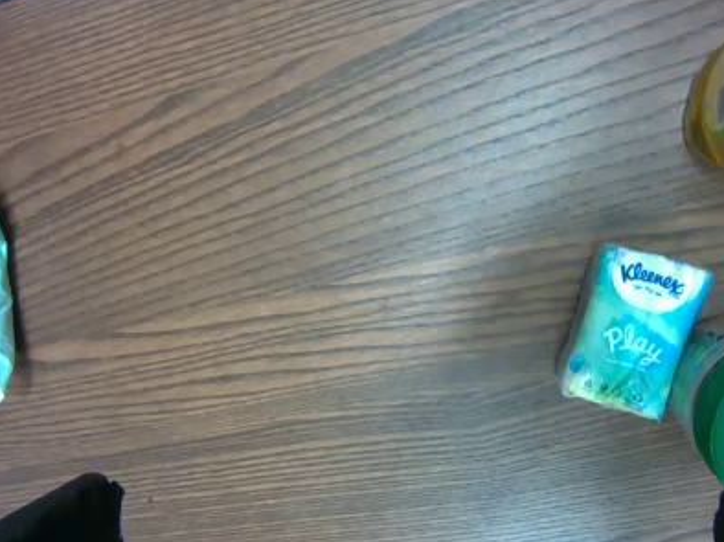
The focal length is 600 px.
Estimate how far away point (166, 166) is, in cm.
33.0
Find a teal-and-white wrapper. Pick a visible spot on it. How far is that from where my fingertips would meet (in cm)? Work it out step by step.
Where the fingertips would meet: pixel (430, 508), depth: about 9.5 cm
Teal-and-white wrapper: pixel (644, 293), depth: about 26.5 cm
Forward = object depth - fingertip depth = 26.5 - 9.5 = 17.0 cm
Right of the fingertips: about 9.5 cm
Down from the fingertips: about -3.3 cm
Straight-line distance = sqrt(forward^2 + right^2 + down^2) = sqrt(17.0^2 + 9.5^2 + (-3.3)^2) = 19.8 cm
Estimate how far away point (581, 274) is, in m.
0.299
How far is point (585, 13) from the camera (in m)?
0.283
